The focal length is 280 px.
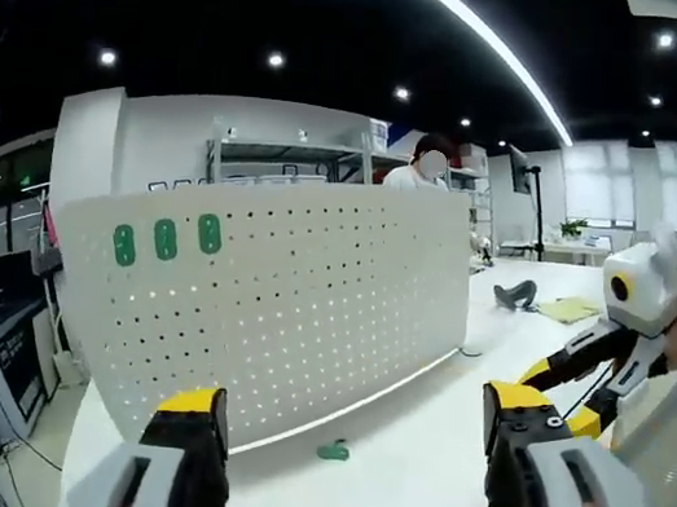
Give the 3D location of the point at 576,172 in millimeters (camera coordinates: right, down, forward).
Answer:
(4752, -1688, 3758)

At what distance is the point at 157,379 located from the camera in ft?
0.831

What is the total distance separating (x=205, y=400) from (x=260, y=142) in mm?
2363

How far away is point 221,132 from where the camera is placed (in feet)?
6.262

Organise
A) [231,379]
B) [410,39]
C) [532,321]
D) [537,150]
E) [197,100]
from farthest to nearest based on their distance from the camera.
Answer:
[537,150]
[197,100]
[410,39]
[532,321]
[231,379]

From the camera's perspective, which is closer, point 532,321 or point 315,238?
point 315,238

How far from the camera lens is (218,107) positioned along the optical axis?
2396 mm

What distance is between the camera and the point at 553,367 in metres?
0.176

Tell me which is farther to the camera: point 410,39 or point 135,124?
point 410,39

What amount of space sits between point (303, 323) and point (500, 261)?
1770 millimetres

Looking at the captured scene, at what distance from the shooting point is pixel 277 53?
204.1 cm

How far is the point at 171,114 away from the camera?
6.976 feet

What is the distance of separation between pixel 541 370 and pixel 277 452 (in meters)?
0.358

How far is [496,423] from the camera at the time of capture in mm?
67

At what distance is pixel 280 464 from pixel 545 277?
1.445 m

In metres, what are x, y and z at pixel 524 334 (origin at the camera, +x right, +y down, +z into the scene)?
(0.509, 0.220, 0.600)

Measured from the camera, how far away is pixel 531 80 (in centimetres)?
191.9

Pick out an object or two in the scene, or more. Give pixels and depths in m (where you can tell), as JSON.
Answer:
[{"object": "white pegboard mounting plate", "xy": [278, 313], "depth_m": 0.342}, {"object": "small green hook", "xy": [333, 450], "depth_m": 0.302}, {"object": "white table", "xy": [421, 488], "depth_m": 0.230}, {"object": "person", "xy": [421, 175]}]
